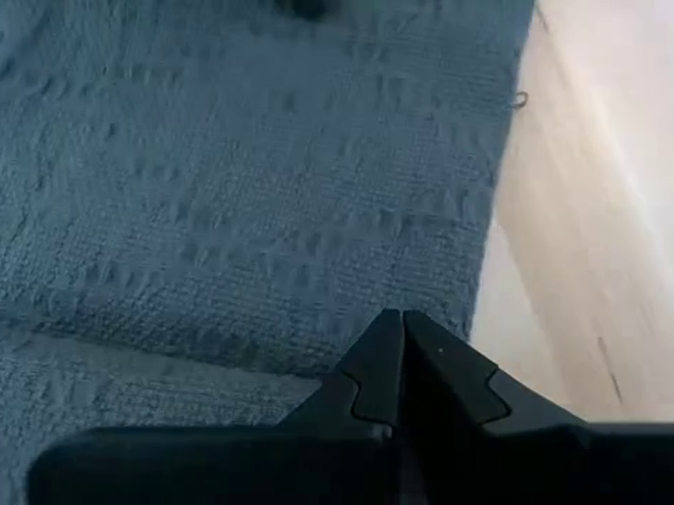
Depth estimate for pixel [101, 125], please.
13.8 cm or so.
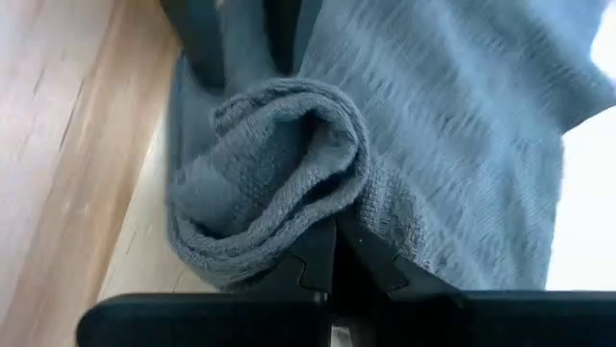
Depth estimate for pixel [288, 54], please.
12.9 cm or so.
